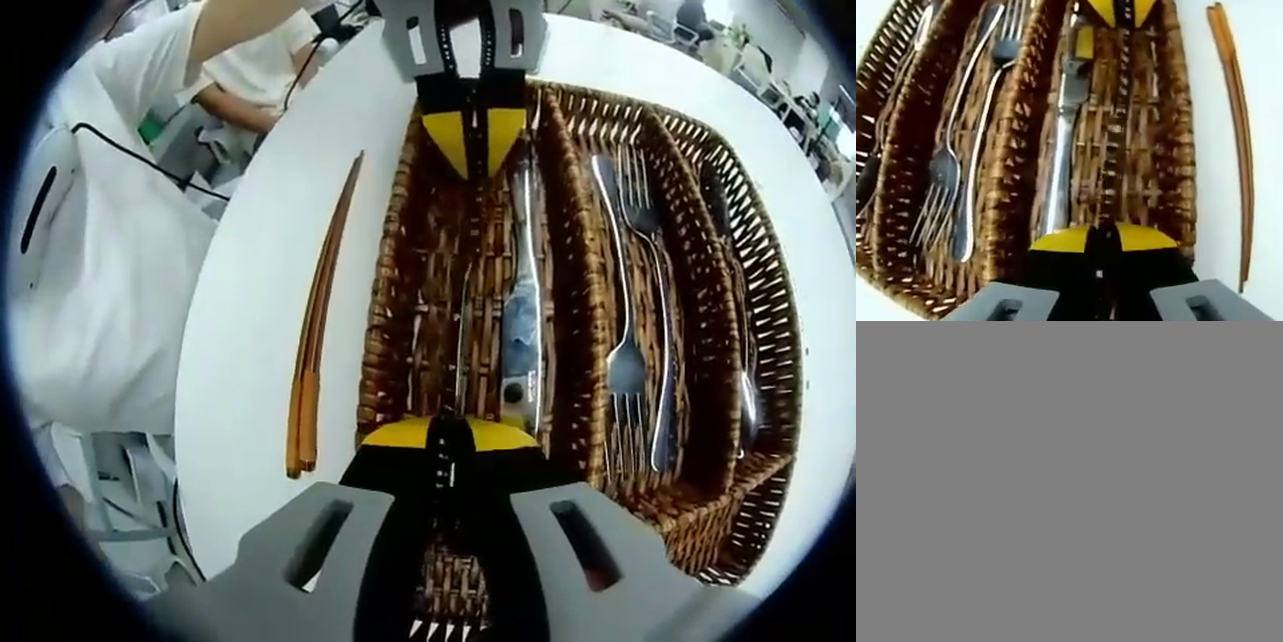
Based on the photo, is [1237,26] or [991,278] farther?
[1237,26]

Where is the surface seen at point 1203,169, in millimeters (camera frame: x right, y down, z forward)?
(85, 8, 141)

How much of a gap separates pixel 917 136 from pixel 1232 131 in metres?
0.219

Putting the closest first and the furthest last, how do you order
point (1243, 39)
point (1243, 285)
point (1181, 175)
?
point (1181, 175)
point (1243, 285)
point (1243, 39)

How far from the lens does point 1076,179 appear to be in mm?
144

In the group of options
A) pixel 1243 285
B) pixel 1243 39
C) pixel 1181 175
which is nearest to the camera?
pixel 1181 175

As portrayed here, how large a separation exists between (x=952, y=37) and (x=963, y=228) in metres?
0.143

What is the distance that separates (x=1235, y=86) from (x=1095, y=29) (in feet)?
0.383

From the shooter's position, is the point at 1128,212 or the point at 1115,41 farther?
the point at 1115,41

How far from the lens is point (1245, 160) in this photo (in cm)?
13.6

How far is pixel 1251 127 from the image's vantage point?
140mm

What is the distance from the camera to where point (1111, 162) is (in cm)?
14.3

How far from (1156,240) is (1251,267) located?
0.335 ft

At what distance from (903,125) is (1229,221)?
0.219 m

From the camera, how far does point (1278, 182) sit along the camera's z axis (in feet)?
0.423

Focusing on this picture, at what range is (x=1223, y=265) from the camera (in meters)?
0.126

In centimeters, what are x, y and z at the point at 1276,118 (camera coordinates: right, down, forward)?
(15.9, -2.5, 13.7)

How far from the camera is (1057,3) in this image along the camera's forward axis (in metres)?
0.154

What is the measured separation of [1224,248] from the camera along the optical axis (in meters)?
0.128

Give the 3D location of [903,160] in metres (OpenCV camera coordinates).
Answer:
(-0.111, 0.005, 0.135)

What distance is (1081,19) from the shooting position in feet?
0.543

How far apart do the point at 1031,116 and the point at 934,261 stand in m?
0.122
